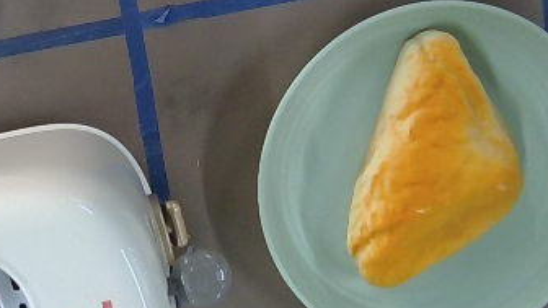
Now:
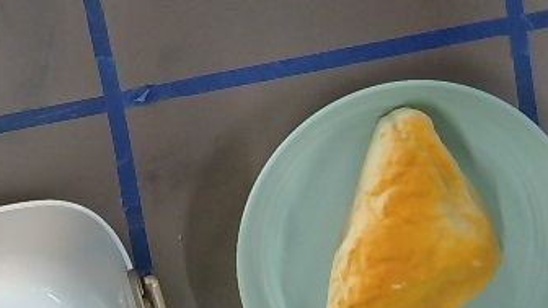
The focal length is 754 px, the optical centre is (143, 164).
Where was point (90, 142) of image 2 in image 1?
[107, 65]
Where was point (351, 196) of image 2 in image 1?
[373, 122]
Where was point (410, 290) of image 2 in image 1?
[434, 215]
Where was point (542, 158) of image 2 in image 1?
out of view
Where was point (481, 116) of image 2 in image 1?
[509, 39]
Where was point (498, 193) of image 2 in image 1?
[521, 119]
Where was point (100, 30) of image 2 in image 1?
out of view
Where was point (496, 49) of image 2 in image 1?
out of view
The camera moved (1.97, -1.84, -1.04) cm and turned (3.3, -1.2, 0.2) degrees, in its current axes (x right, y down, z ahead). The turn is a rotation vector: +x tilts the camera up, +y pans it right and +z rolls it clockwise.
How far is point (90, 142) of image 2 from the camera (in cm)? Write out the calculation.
Same point in image 1: (107, 65)
Lens distortion: small
With the camera's turn undone = (107, 65) rotated by (-3.3, 1.2, -0.2) degrees = (123, 109)
Shift in x = 123 - 90 = 33 px
Pixels from centre = 123 - 143 = -20 px
Depth = (focal length × move right - pixels from centre × move ahead) / shift = (754 × 1.97 - (-20) × (-1.04)) / 33 = (1485.38 - 20.8) / 33 = 1464.58 / 33 = 44.4 cm
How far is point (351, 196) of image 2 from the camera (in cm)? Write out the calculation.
Same point in image 1: (373, 122)
Lens distortion: small
With the camera's turn undone = (373, 122) rotated by (-3.3, 1.2, -0.2) degrees = (390, 165)
Shift in x = 390 - 351 = 39 px
Pixels from centre = 390 - 143 = 247 px
Depth = (focal length × move right - pixels from centre × move ahead) / shift = (754 × 1.97 - 247 × (-1.04)) / 39 = (1485.38 - (-256.88)) / 39 = 1742.26 / 39 = 44.7 cm
